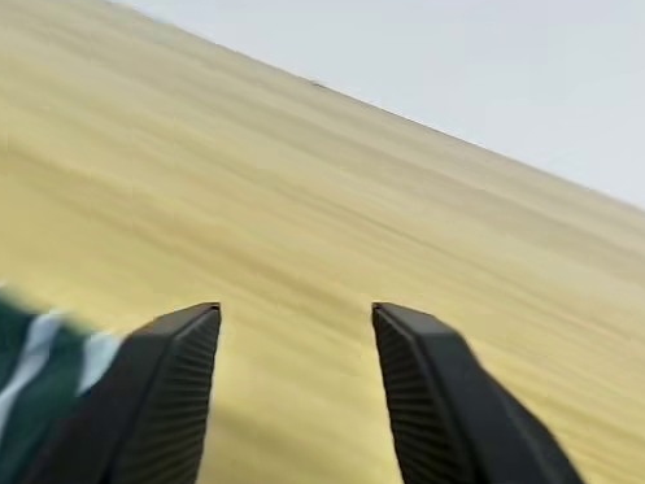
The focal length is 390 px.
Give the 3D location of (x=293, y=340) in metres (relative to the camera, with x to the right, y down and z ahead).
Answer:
(-0.013, 0.046, 0.178)

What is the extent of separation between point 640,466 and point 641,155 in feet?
1.681

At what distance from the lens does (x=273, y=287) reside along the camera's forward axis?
206mm

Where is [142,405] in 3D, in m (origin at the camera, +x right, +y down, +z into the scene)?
(-0.028, 0.025, 0.057)

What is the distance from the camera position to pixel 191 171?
11.28 inches

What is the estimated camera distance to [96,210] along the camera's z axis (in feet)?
0.691

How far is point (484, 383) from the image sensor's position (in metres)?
0.065

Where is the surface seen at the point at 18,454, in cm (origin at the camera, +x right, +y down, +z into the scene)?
(-8.5, 5.9, 10.1)

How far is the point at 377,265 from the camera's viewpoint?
26.2 centimetres

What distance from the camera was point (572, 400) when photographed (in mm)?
211

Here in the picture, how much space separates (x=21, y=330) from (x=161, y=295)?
0.054 m

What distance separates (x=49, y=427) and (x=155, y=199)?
0.155 metres

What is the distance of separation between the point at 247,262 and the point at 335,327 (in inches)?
2.43

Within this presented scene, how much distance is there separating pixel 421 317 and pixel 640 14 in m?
0.617

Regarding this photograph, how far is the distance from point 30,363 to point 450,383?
0.441 feet

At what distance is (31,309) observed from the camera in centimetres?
14.2

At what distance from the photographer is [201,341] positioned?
0.283 feet

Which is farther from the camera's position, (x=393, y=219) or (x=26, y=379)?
(x=393, y=219)

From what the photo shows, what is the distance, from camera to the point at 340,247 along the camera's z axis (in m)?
0.266
